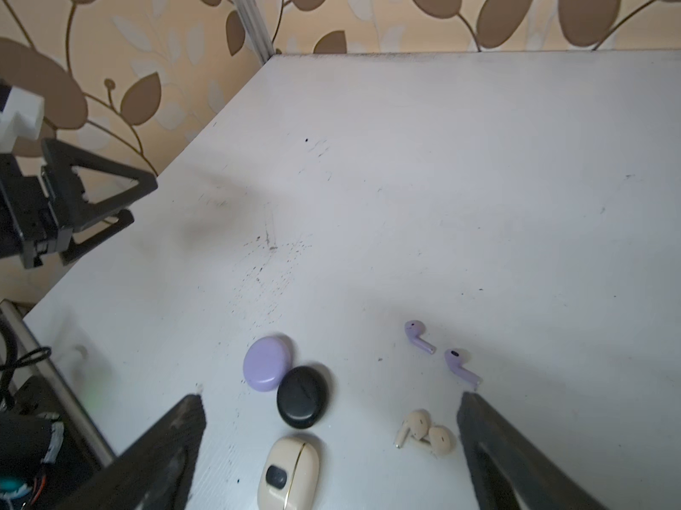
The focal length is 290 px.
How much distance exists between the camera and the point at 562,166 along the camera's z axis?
33.3 centimetres

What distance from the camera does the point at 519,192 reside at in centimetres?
33.0

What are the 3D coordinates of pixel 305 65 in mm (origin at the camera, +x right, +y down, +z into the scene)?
(-79, -396, 626)

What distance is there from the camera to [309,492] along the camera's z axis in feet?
0.736

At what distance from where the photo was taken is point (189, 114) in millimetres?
632

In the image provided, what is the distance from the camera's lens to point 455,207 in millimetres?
341

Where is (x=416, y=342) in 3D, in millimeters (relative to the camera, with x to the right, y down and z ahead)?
(71, 77, 274)

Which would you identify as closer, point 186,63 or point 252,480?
point 252,480

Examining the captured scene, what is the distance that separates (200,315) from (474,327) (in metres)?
0.310

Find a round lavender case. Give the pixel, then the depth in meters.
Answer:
(265, 369), 0.280 meters

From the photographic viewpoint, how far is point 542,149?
0.353m

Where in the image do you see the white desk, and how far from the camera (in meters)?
(487, 177), 0.352 meters

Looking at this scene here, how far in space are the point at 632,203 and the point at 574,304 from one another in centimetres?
12.5

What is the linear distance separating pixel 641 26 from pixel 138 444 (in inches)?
25.95

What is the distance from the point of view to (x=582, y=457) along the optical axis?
0.692 ft

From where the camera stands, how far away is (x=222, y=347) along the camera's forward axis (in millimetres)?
325

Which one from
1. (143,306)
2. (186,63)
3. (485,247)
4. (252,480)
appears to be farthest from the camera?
(186,63)

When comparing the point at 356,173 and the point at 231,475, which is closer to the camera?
the point at 231,475

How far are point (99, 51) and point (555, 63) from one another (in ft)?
2.413
